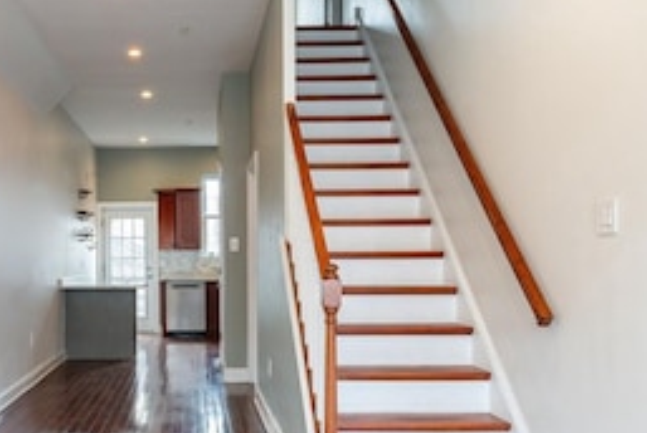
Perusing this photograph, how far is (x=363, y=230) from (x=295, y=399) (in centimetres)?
117

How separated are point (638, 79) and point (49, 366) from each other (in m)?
6.26

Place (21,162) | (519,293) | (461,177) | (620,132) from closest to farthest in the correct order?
(620,132) → (519,293) → (461,177) → (21,162)

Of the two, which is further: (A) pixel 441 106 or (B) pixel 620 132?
(A) pixel 441 106

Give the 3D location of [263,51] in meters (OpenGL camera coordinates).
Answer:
(-0.47, 1.20, -5.79)

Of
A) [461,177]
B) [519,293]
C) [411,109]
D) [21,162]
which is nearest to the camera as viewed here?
[519,293]

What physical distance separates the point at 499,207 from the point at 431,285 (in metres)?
0.73

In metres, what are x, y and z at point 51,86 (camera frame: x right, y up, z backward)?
(-2.52, 1.21, -6.94)

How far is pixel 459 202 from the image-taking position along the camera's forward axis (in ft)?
14.3

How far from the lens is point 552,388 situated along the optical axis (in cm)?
327

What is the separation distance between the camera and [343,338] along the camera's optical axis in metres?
3.94

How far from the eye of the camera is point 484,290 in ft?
13.1

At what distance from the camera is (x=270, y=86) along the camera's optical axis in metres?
5.12

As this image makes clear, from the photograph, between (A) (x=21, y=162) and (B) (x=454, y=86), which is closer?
(B) (x=454, y=86)

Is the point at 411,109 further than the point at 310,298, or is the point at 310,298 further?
the point at 411,109

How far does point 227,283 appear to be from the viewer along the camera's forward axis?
729 cm

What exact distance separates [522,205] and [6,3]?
3.36 m

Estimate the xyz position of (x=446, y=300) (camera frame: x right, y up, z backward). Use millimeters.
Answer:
(618, -450, -4260)

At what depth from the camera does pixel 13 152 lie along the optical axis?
20.2 feet

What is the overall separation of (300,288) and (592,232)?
1.48m

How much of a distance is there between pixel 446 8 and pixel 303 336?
2094 mm

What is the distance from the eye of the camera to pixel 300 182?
154 inches

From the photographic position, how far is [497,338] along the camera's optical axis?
3805 mm
